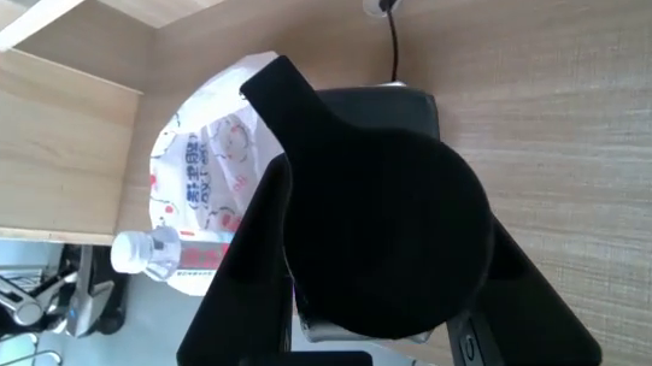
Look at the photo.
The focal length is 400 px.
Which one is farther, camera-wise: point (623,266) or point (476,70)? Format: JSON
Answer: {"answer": "point (476,70)"}
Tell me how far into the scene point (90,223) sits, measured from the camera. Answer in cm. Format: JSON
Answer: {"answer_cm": 78.7}
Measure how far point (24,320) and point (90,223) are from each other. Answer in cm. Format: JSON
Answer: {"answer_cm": 161.6}
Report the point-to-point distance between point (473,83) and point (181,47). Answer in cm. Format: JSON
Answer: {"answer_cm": 59.7}
